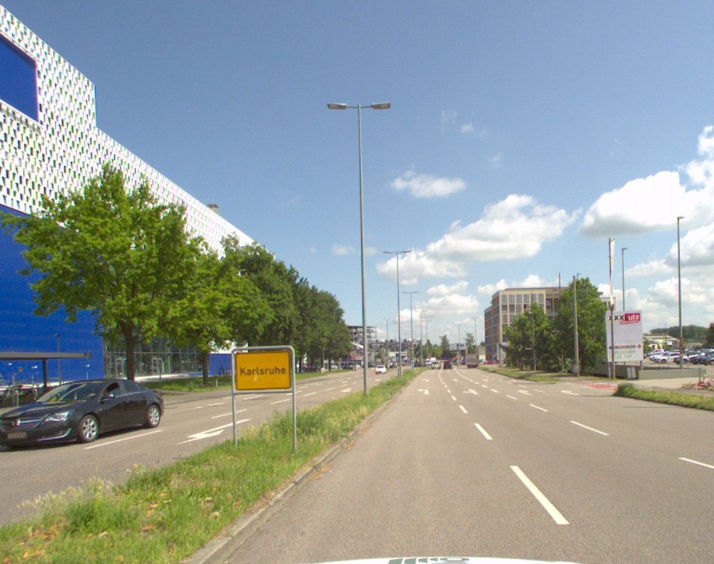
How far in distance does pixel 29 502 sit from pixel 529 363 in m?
75.4

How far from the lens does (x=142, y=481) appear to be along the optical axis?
17.9ft

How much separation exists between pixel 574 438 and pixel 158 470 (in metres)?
7.67

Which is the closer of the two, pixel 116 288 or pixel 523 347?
pixel 116 288

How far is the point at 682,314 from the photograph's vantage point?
40242 mm

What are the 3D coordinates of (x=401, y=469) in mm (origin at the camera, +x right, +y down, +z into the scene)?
(642, 2592, 6754)

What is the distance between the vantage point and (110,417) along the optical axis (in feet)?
41.9

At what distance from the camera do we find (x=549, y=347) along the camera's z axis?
200ft

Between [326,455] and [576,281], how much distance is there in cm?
4869

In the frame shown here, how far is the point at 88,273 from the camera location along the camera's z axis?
32.4m

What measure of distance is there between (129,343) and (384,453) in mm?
30138

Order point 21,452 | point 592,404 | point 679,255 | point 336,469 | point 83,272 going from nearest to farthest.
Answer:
1. point 336,469
2. point 21,452
3. point 592,404
4. point 83,272
5. point 679,255

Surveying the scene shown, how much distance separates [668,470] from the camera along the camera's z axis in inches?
244

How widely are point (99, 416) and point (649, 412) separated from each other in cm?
1547

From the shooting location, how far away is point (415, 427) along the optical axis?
11998mm

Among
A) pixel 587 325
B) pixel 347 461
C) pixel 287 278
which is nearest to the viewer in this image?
pixel 347 461

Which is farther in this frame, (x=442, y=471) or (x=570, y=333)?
(x=570, y=333)

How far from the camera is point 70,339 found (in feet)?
177

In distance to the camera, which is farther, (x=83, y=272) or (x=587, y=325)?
(x=587, y=325)

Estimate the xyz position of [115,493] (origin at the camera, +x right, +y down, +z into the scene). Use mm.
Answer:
(-2226, 1953, 4764)

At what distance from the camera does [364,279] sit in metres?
21.6

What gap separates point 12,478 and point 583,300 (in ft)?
163

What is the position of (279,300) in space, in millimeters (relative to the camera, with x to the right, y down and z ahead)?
(-7684, 2084, 54351)
